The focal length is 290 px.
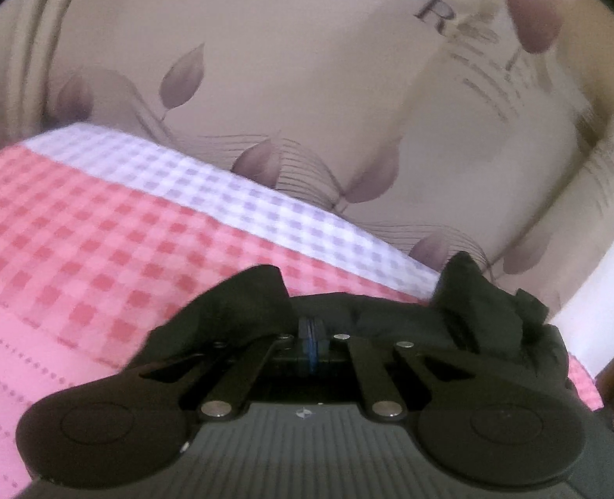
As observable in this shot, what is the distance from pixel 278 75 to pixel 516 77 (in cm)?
24.3

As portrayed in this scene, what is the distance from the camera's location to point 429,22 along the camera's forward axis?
0.710 feet

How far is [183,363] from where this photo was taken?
0.08m

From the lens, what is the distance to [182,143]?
307 millimetres

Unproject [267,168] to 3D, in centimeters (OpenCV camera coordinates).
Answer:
(-4.4, -9.1, 31.8)

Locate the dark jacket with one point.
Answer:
(244, 303)

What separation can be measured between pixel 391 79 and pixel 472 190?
15.1cm

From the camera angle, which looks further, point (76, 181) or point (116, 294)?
point (76, 181)

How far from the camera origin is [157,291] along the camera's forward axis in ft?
0.54

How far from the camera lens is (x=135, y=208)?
0.713 feet

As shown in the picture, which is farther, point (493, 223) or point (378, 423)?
point (493, 223)

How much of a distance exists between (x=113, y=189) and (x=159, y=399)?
0.776 ft

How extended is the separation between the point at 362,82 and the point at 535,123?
0.20 m

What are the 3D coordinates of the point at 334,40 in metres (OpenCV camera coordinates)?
(0.028, -0.212, 0.241)

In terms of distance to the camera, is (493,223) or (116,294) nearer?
(116,294)

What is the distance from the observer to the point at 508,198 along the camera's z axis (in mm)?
292

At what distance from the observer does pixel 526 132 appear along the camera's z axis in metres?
0.24

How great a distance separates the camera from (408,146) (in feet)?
0.86
